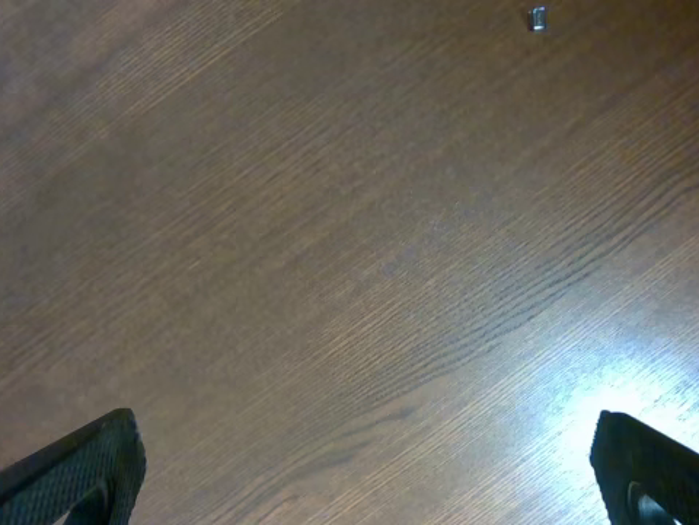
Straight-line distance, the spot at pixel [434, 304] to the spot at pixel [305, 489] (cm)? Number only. 15.3
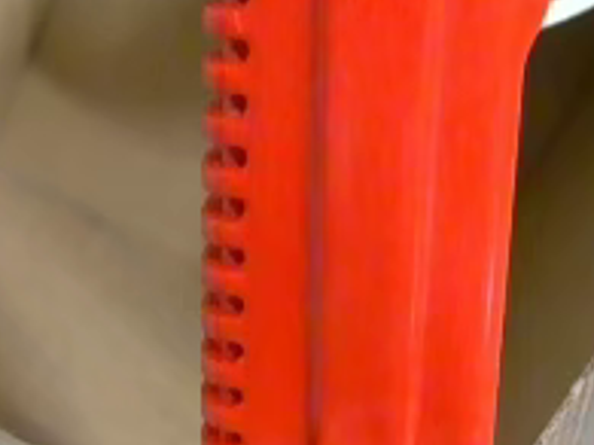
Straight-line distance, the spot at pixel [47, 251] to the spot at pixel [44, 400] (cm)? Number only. 6.5
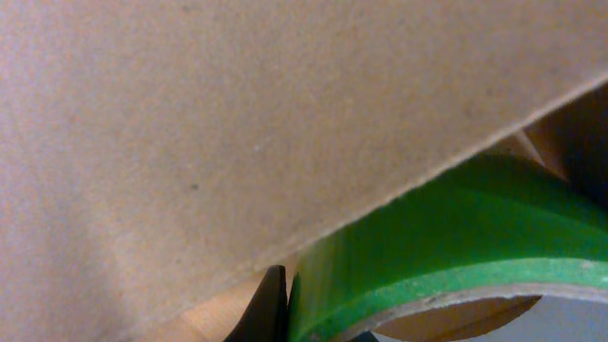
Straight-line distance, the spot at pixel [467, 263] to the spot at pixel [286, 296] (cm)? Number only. 4.6
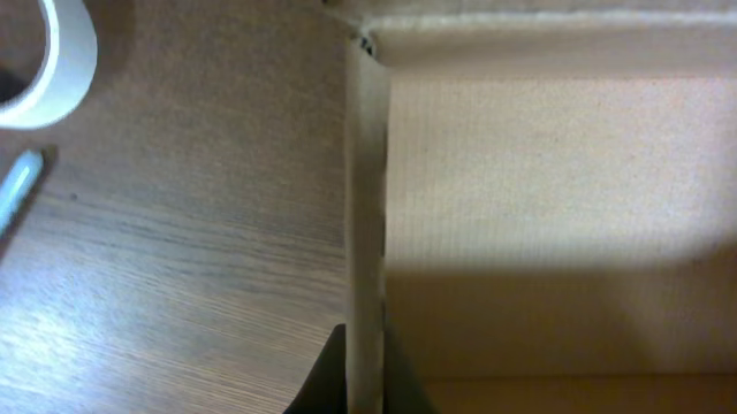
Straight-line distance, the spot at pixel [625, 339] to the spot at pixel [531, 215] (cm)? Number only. 8.4
